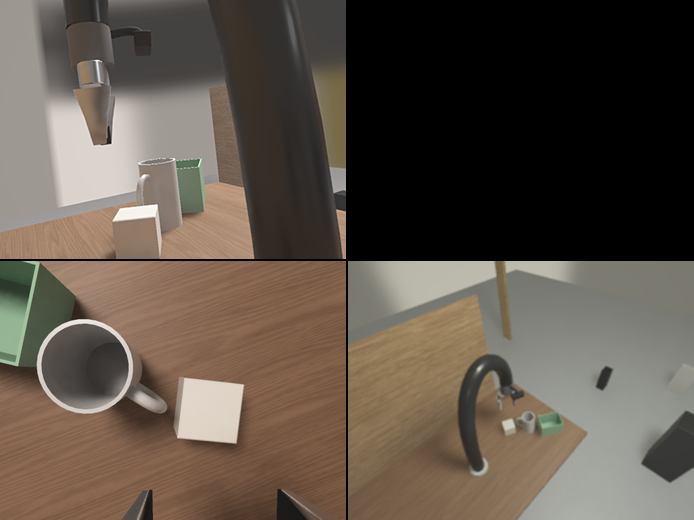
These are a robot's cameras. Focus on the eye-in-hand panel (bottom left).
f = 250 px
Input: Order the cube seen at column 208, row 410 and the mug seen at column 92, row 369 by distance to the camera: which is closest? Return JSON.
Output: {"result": "cube"}
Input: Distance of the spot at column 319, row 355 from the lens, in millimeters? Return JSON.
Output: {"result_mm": 302}
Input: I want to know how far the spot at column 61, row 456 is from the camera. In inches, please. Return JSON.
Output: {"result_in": 11.4}
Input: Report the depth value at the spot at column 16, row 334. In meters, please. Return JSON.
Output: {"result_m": 0.274}
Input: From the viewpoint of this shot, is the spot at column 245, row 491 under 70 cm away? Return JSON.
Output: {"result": true}
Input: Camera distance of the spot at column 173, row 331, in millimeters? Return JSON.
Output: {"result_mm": 288}
